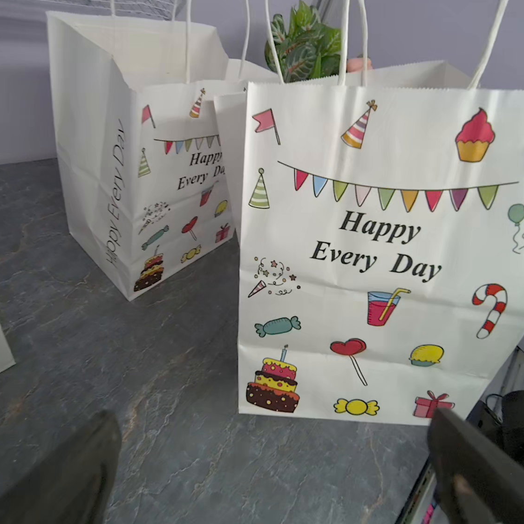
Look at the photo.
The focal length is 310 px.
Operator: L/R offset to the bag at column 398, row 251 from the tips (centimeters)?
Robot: Right 8.3 cm.
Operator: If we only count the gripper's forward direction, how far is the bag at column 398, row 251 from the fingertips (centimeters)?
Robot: 11.5 cm.
